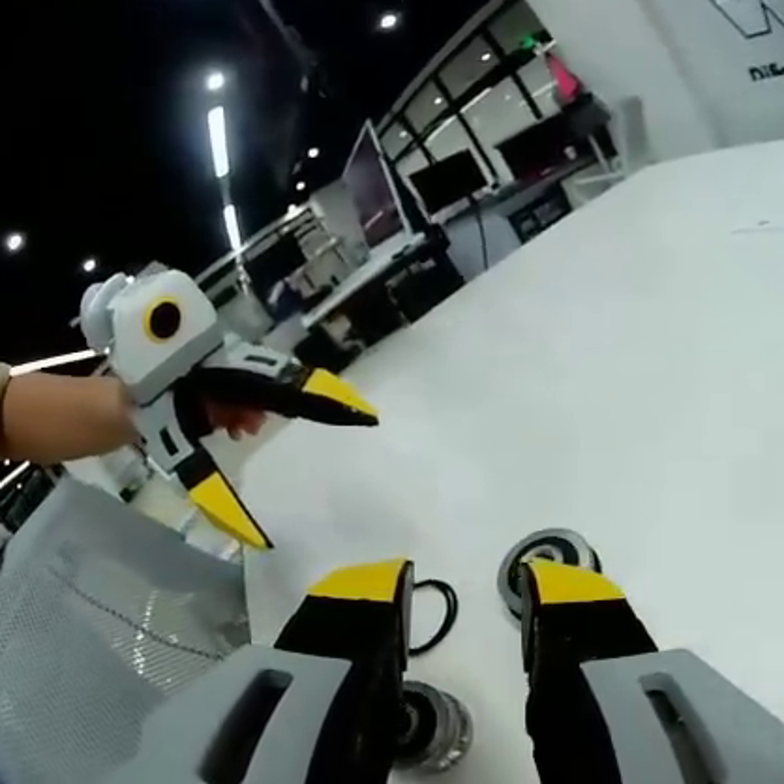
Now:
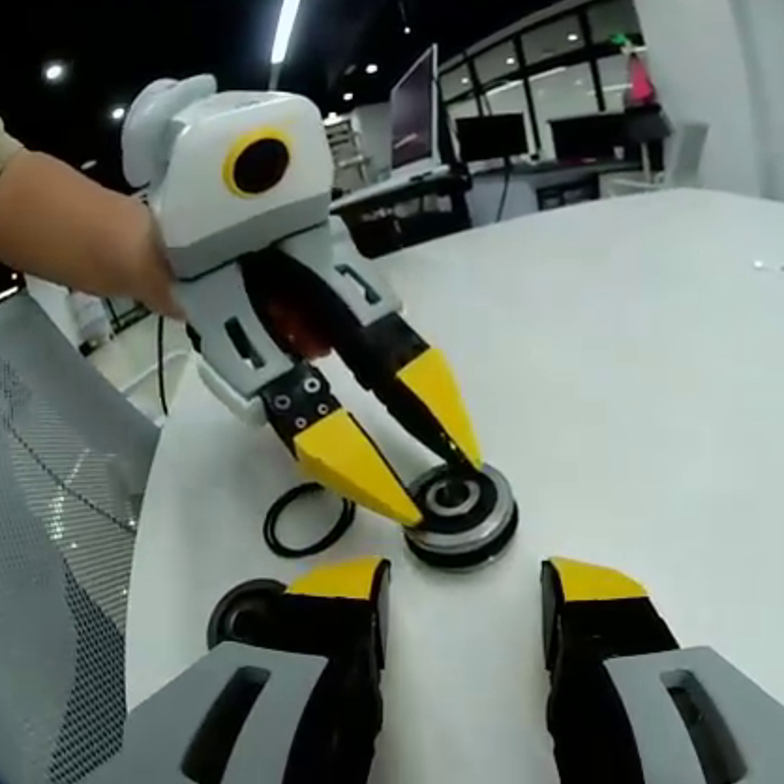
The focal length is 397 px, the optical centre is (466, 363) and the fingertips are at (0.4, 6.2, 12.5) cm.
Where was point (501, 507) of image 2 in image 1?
[584, 560]
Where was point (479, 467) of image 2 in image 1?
[555, 534]
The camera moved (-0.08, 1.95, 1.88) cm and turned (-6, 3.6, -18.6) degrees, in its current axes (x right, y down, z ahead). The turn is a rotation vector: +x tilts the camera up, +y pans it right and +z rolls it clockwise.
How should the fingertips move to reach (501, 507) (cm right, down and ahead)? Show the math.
Match in image 1: (584, 560)
Lens distortion: too large to triangulate
Depth by eye ≈ 13.1 cm
Right of the camera ≈ 1.2 cm
Down from the camera ≈ 5.0 cm
From the fingertips = (right, down, depth) - fingertips = (1.2, 5.0, 13.1) - (0.4, 6.2, 12.5) = (0.8, -1.2, 0.6) cm
If I closed now, would that point be between the fingertips? maybe
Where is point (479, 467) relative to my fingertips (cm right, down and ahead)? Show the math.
Match in image 1: (555, 534)
Lens distortion: too large to triangulate
Depth by eye ≈ 14.3 cm
Right of the camera ≈ 0.5 cm
Down from the camera ≈ 3.9 cm
From the fingertips = (right, down, depth) - fingertips = (0.5, 3.9, 14.3) - (0.4, 6.2, 12.5) = (0.1, -2.3, 1.8) cm
If I closed now, would that point be between the fingertips? no
